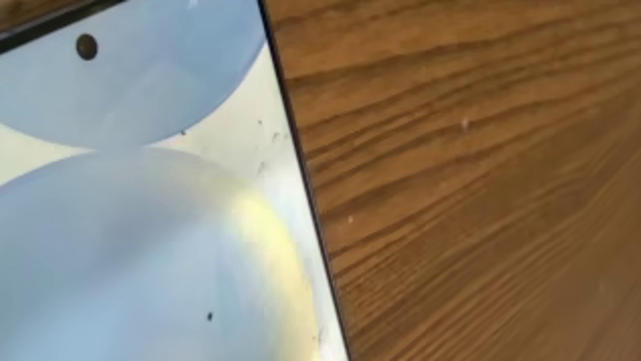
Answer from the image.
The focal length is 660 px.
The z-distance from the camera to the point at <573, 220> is 26 centimeters.
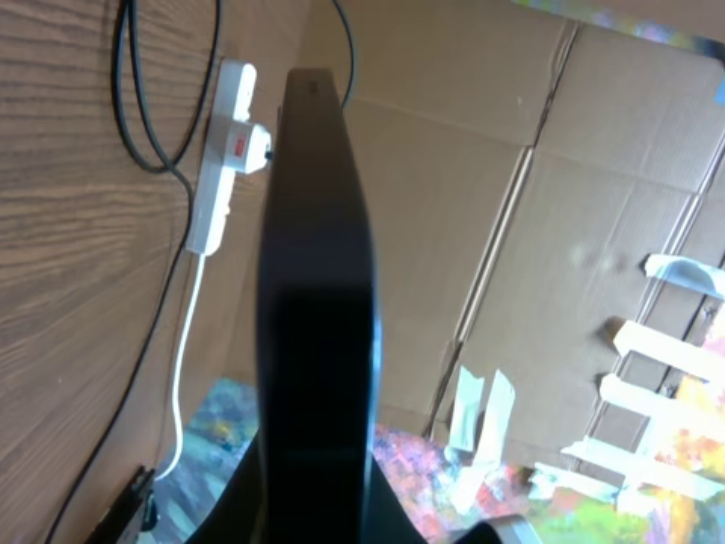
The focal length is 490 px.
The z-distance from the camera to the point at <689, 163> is 90 centimeters.
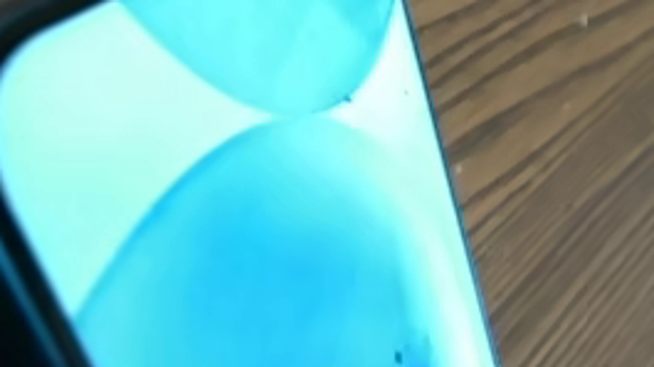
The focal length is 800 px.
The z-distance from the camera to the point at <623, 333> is 19 centimeters.
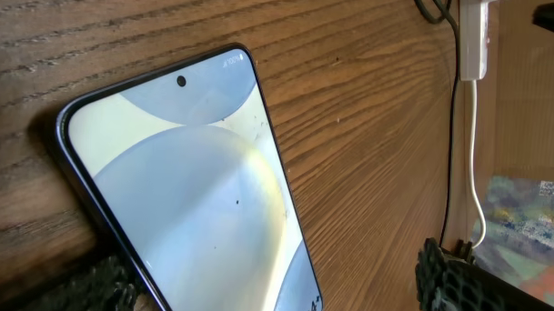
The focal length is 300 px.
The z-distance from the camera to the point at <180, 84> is 10 centimeters.
